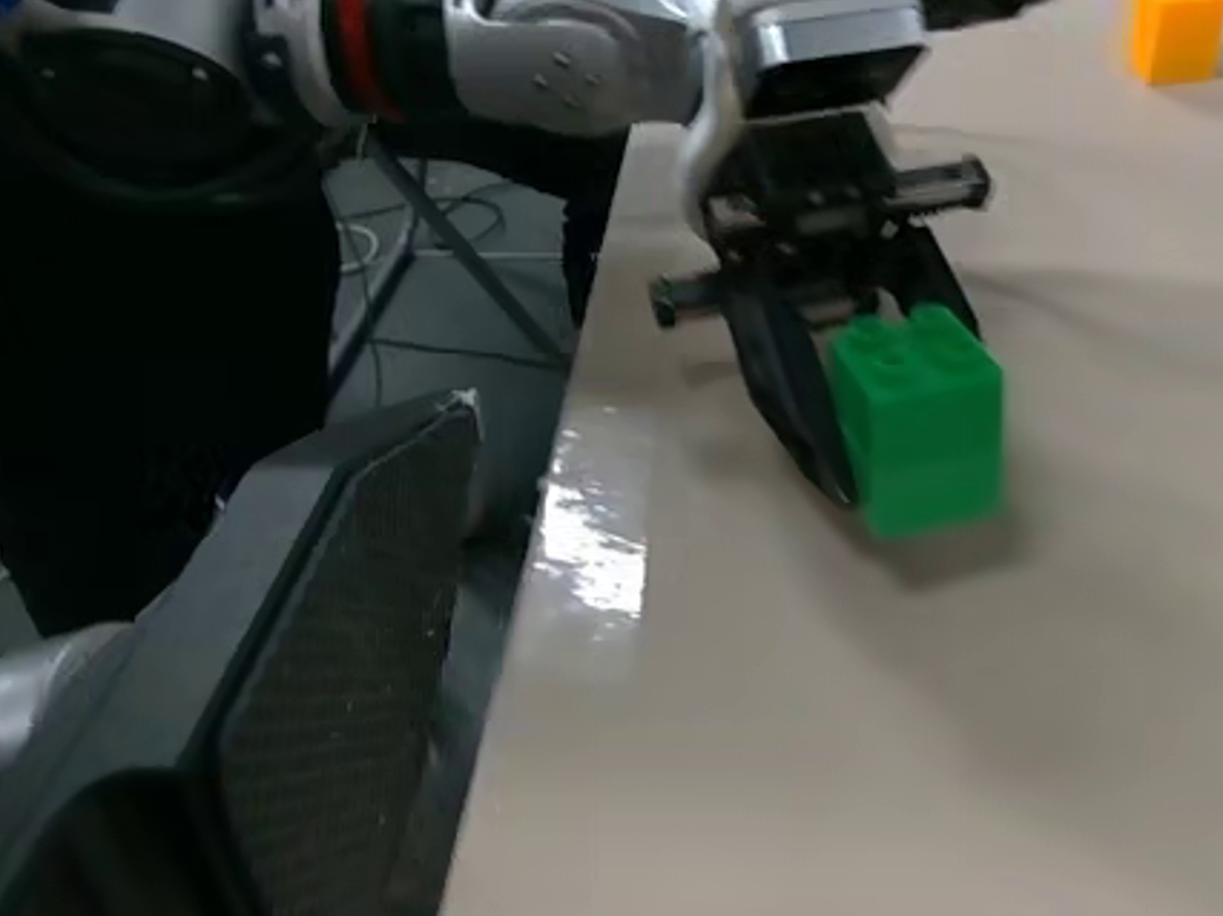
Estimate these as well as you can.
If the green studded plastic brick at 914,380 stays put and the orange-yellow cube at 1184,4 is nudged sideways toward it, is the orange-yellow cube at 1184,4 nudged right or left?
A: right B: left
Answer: B
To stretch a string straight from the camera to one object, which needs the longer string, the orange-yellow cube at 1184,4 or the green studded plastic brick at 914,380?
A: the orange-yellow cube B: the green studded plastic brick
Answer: A
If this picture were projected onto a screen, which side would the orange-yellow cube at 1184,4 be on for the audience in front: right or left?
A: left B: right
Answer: B
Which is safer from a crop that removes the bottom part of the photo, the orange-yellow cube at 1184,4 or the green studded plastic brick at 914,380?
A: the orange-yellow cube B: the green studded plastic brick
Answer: A
